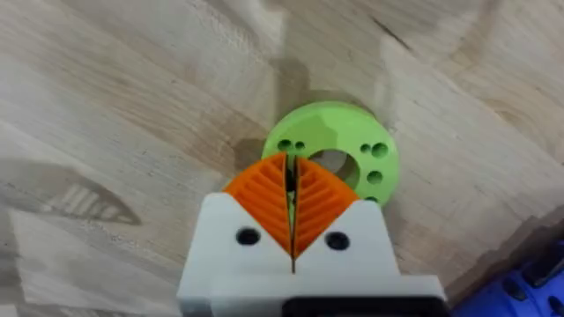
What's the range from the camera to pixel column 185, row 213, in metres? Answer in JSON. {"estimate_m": 0.241}
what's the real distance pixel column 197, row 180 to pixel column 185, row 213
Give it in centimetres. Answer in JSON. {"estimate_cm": 3.1}
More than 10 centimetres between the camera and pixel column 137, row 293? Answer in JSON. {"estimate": true}
